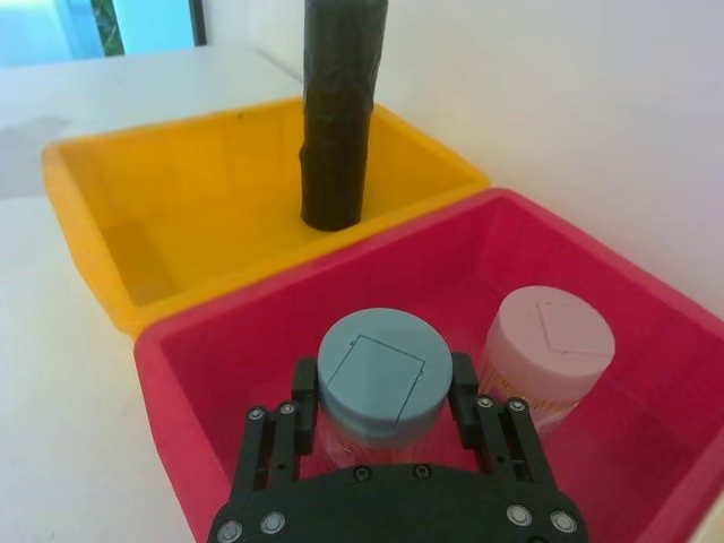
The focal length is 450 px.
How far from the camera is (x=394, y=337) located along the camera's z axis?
0.559 ft

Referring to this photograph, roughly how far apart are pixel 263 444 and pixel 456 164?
241 mm

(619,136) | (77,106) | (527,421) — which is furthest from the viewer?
(77,106)

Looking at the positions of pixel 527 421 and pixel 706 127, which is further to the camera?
pixel 706 127

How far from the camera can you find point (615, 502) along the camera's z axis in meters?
0.219

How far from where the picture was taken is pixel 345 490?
106mm

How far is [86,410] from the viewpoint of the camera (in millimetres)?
234

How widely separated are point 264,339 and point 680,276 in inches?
10.94

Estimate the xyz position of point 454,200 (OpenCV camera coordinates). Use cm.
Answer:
(5.8, -4.4, 28.3)

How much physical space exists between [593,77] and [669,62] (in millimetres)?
45

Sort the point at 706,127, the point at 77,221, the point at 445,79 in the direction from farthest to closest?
the point at 445,79 > the point at 706,127 > the point at 77,221

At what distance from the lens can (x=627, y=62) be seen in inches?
11.06

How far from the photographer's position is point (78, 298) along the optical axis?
0.945 feet

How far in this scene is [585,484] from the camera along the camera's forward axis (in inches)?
8.85

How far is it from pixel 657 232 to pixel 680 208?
2.2 centimetres

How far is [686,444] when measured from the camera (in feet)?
0.790

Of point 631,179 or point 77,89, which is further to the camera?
point 77,89

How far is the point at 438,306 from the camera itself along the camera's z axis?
30.6 centimetres

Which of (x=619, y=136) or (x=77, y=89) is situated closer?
(x=619, y=136)

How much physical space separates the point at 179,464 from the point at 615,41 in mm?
335

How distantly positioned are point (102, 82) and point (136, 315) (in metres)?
0.468

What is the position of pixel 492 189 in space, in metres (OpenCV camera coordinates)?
(0.087, -0.054, 0.297)

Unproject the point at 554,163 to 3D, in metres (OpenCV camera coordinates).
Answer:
(0.149, -0.083, 0.345)
